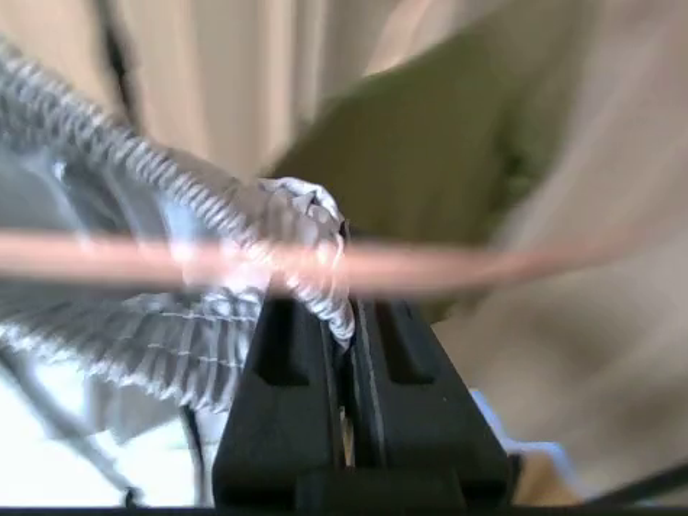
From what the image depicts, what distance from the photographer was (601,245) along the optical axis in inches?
24.89

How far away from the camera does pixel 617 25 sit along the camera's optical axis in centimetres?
43.1

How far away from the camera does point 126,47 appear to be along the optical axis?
2.286 feet

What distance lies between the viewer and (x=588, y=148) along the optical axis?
53.8 centimetres

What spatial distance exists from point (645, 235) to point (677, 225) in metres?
0.034

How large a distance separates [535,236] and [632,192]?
0.139 meters

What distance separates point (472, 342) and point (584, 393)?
0.682 feet

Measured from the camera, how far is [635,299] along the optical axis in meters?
0.678

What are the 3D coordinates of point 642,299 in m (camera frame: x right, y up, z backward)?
(0.400, -0.056, -0.673)

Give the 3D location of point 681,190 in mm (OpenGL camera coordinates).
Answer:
(354, 71, -531)

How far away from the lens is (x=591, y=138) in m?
0.527

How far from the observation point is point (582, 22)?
44.4 centimetres

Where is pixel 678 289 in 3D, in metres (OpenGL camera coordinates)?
(0.420, -0.039, -0.634)

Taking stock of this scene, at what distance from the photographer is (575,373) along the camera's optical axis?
856 millimetres

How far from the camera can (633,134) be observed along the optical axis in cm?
50.4

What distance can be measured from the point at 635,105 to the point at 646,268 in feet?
0.796
